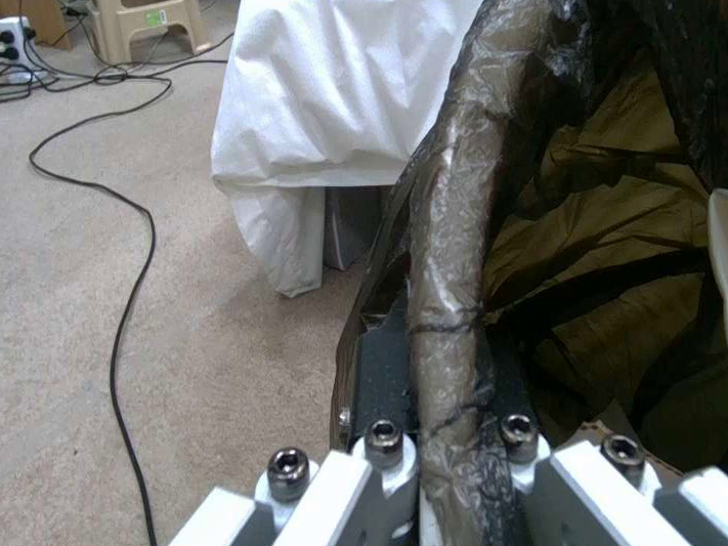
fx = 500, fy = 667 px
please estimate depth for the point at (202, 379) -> 65.2cm
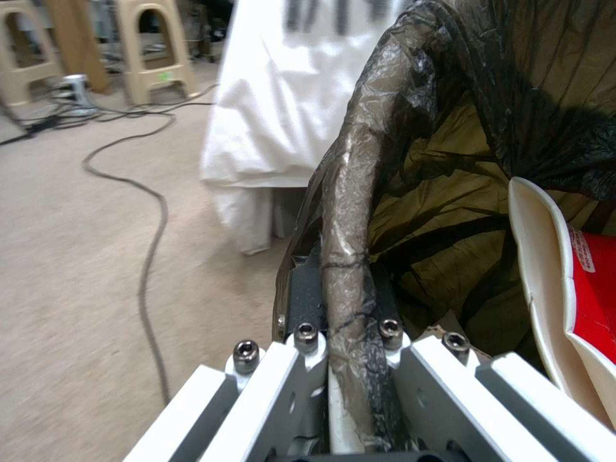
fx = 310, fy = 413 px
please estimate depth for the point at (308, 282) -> 12.9cm
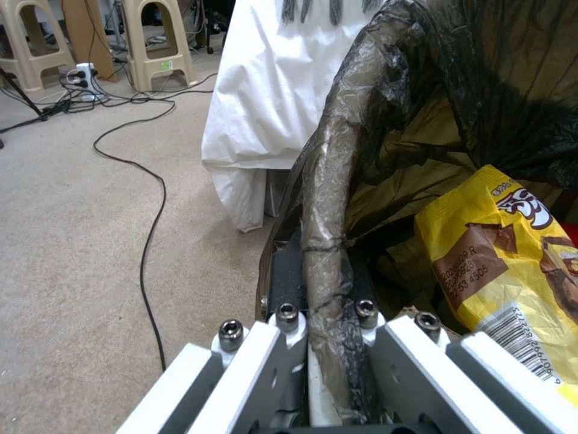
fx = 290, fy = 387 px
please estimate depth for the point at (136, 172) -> 98.6cm
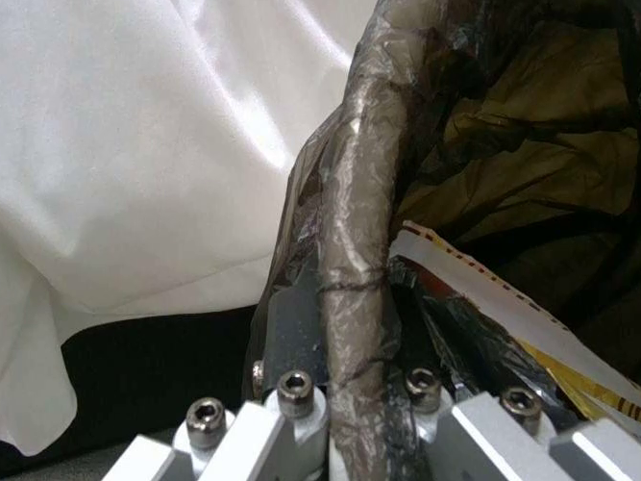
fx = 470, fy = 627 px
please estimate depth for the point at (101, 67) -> 19.3cm
